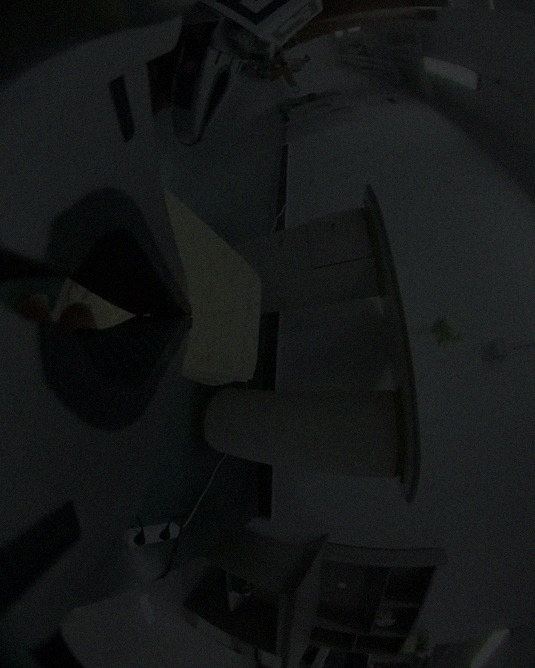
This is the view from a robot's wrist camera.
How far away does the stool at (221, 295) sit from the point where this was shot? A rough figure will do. 0.3 metres
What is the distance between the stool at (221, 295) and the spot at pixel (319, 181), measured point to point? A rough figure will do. 1.9 metres
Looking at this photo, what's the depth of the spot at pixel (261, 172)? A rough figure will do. 1.4 metres
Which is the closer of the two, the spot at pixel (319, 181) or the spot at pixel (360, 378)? the spot at pixel (360, 378)
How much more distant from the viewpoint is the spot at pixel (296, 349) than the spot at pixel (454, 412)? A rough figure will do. 0.5 metres
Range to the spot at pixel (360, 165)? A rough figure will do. 1.3 metres
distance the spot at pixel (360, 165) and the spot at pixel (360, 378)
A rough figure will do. 1.8 metres
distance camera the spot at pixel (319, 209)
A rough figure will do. 1.4 metres
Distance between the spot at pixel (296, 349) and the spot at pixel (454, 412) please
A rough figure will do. 0.9 metres
